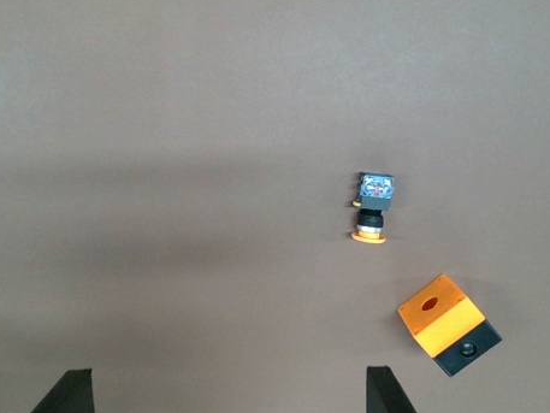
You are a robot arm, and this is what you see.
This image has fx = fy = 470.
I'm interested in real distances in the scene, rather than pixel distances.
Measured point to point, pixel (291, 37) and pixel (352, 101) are 3.8 inches apart.
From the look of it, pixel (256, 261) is 22.2 inches from the camera.
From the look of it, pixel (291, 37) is 20.1 inches from the camera.
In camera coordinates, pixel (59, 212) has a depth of 21.9 inches.
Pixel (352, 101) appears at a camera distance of 20.6 inches.
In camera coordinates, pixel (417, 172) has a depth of 21.2 inches.
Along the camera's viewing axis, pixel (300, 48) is 20.2 inches out.
